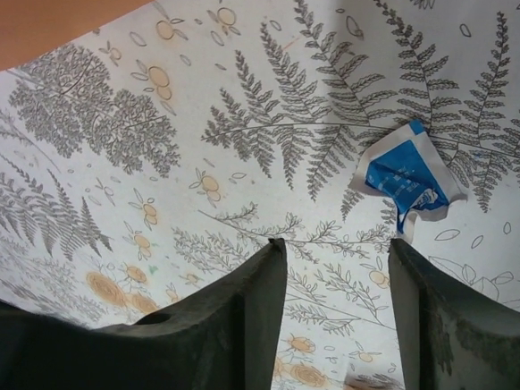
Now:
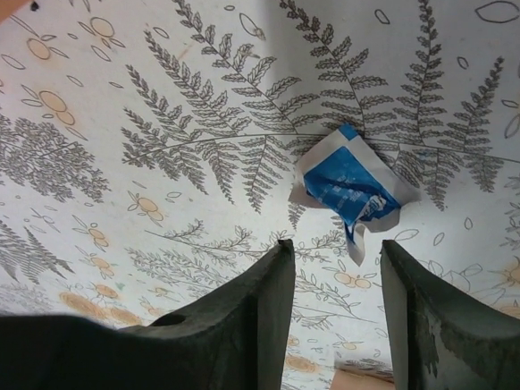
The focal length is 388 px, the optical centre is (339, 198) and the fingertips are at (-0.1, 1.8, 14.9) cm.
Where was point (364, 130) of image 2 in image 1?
[430, 128]
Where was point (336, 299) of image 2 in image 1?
[365, 300]
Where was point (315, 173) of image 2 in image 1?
[380, 161]
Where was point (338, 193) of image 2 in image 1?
[397, 181]
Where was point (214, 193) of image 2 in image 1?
[277, 177]
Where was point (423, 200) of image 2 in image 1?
[469, 200]
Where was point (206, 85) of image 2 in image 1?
[301, 74]
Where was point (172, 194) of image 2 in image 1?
[237, 175]
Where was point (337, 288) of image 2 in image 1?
[369, 288]
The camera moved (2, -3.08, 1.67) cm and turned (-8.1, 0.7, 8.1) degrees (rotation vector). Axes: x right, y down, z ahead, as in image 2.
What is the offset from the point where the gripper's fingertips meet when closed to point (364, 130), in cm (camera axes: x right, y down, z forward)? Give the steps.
Same point in image 1: (430, 128)
Lens distortion: small
Without the rotation = (430, 128) rotated by (8.1, -0.7, -8.1) degrees = (413, 57)
Parallax in y = 57 - 130 = -73 px
Pixels from centre = 57 - 198 = -141 px
Depth = (focal length * move down - pixels from centre * move ahead) / parallax = (388 * (-3.08) - (-141) * 1.67) / (-73) = (-1195.04 - (-235.47)) / (-73) = -959.57 / (-73) = 13.1 cm
Right of the camera = (x - centre x) * depth / focal length = (364 - 339) * 13.1 / 388 = 0.8 cm
Down from the camera = (y - centre y) * depth / focal length = (130 - 198) * 13.1 / 388 = -2.3 cm
Offset = (right, down, depth) - fingertips = (0.8, -2.3, 13.1) - (-0.1, 1.8, 14.9) = (0.9, -4.1, -1.8) cm
Between the fingers? no
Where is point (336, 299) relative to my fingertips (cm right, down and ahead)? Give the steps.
Same point in image 1: (365, 300)
Lens distortion: small
Without the rotation = (365, 300) rotated by (8.1, -0.7, -8.1) degrees = (370, 239)
Parallax in y = 239 - 299 = -60 px
Pixels from centre = 239 - 198 = 41 px
Depth = (focal length * move down - pixels from centre * move ahead) / parallax = (388 * (-3.08) - 41 * 1.67) / (-60) = (-1195.04 - 68.47) / (-60) = -1263.51 / (-60) = 21.1 cm
Right of the camera = (x - centre x) * depth / focal length = (336 - 339) * 21.1 / 388 = -0.2 cm
Down from the camera = (y - centre y) * depth / focal length = (299 - 198) * 21.1 / 388 = 5.5 cm
Offset = (right, down, depth) - fingertips = (-0.2, 5.5, 21.1) - (-0.1, 1.8, 14.9) = (-0.1, 3.7, 6.2) cm
Between the fingers? no
